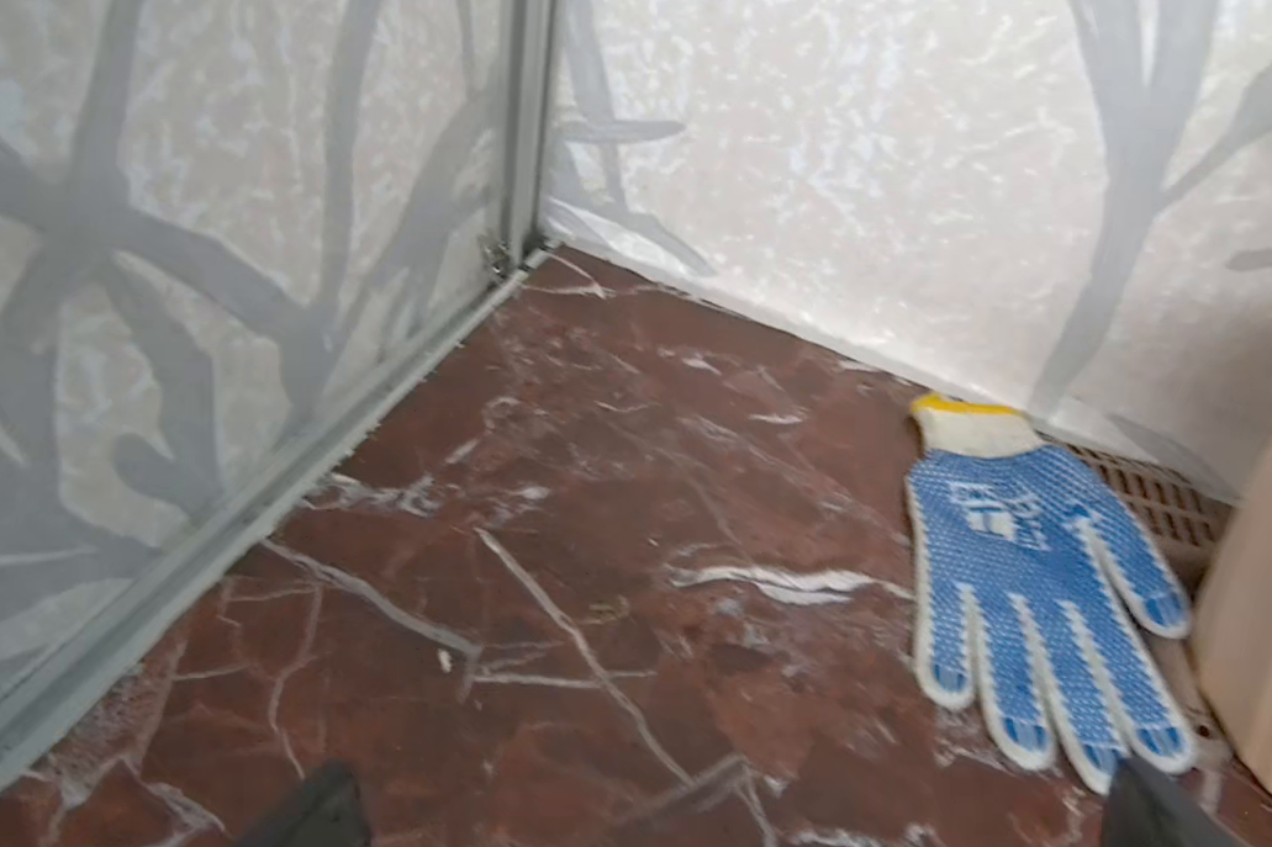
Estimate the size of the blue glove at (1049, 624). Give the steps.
Real size ≈ 18.0 cm
Edges: (1032, 426), (1061, 760)
Size in the image = √((1061 - 1032)² + (760 - 426)²) = 335 px
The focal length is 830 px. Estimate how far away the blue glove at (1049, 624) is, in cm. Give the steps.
Depth = focal length · real size / size in the image = 830 · 18.0 / 335 = 44.6 cm
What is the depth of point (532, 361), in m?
0.478
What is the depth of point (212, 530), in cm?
36.7
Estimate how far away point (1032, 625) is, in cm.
40.5
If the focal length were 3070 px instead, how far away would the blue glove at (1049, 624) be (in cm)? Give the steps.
Depth = focal length · real size / size in the image = 3070 · 18.0 / 335 = 165.0 cm
